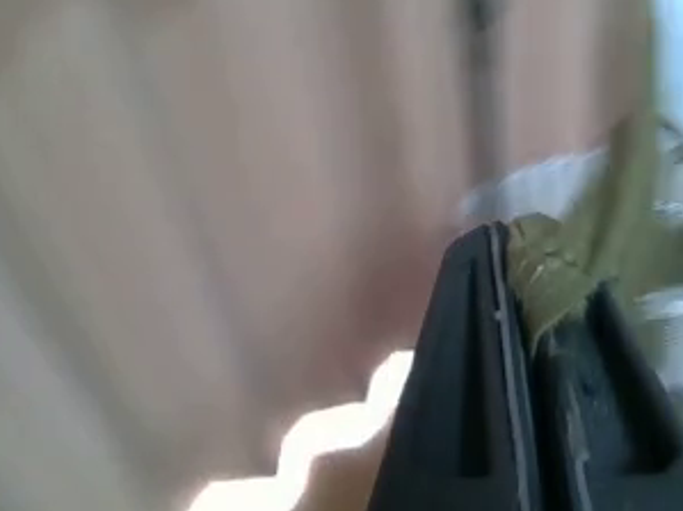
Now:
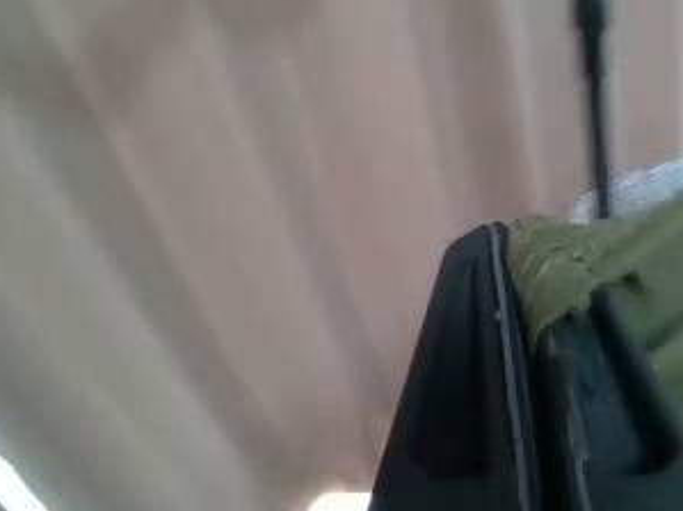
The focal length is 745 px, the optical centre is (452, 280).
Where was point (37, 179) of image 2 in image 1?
out of view
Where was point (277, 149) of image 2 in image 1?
[160, 132]
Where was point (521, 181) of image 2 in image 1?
[412, 174]
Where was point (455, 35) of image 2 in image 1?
[347, 25]
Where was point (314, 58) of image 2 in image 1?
[200, 40]
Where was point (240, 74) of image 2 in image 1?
[121, 51]
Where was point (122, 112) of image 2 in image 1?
out of view
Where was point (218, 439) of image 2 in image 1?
[93, 434]
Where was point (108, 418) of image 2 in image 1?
out of view
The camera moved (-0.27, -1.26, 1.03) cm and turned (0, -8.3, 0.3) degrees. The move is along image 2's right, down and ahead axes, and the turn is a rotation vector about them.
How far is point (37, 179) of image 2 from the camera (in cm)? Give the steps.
Same point in image 1: out of view, so can't triangulate
Depth by eye ≈ 65.3 cm
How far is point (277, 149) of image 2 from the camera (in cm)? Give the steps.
Same point in image 1: (160, 132)
Lens distortion: small
Without the rotation = (160, 132) rotated by (0, 8.3, -0.3) degrees = (278, 140)
Disparity in y = 140 − 149 = -9 px, too small to triangulate
Depth by eye ≈ 81.0 cm
